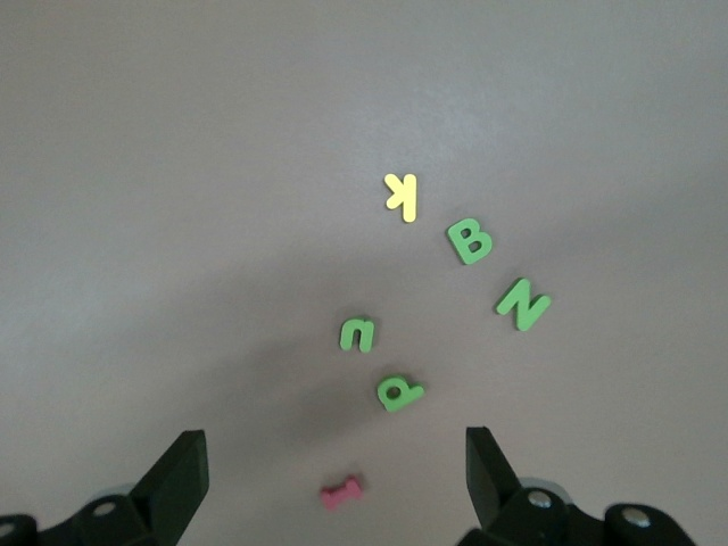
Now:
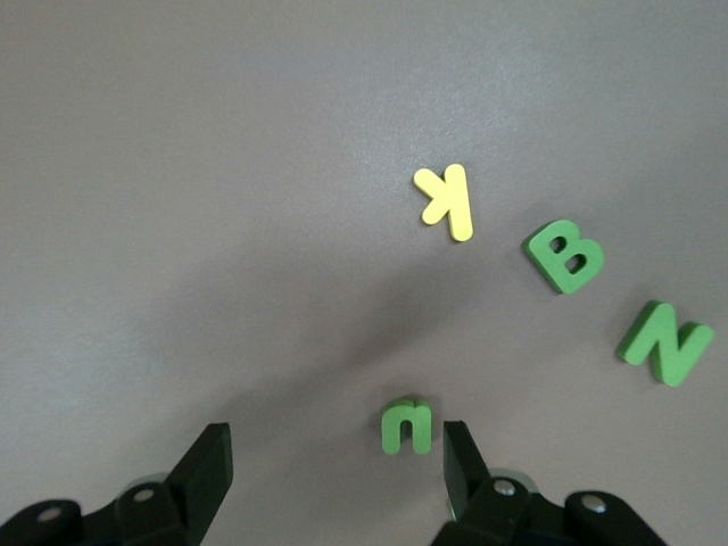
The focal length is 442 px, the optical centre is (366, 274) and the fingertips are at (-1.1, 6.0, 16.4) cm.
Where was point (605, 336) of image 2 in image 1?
[488, 295]
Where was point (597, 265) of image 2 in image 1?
[487, 249]
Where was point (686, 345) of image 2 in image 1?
[534, 306]
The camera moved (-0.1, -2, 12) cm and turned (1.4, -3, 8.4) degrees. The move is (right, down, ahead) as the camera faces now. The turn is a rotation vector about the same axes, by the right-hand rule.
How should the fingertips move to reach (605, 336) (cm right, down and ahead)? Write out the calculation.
In image 1: (488, 295)
Lens distortion: small
Without the rotation = (488, 295) rotated by (-1.4, 3, -8.4) degrees = (516, 286)
Shift in x = 516 - 605 = -89 px
Pixels from centre = 516 - 366 = 150 px
Depth = (focal length * move right - pixels from centre * move ahead) / shift = (442 * (-0.1) - 150 * 12) / (-89) = (-44.2 - 1800) / (-89) = -1844.2 / (-89) = 20.7 cm
Right of the camera = (x - centre x) * depth / focal length = (605 - 366) * 20.7 / 442 = 11.2 cm
Down from the camera = (y - centre y) * depth / focal length = (336 - 274) * 20.7 / 442 = 2.9 cm
Offset = (right, down, depth) - fingertips = (11.2, 2.9, 20.7) - (-1.1, 6.0, 16.4) = (12.3, -3.1, 4.3) cm
Between the fingers? no
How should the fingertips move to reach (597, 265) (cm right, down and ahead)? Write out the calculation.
In image 1: (487, 249)
Lens distortion: small
Without the rotation = (487, 249) rotated by (-1.4, 3, -8.4) degrees = (508, 240)
Shift in x = 508 - 597 = -89 px
Pixels from centre = 508 - 366 = 142 px
Depth = (focal length * move right - pixels from centre * move ahead) / shift = (442 * (-0.1) - 142 * 12) / (-89) = (-44.2 - 1704) / (-89) = -1748.2 / (-89) = 19.6 cm
Right of the camera ~ 10.4 cm
Down from the camera ~ -0.4 cm
Offset = (right, down, depth) - fingertips = (10.4, -0.4, 19.6) - (-1.1, 6.0, 16.4) = (11.5, -6.4, 3.2) cm
Between the fingers? no
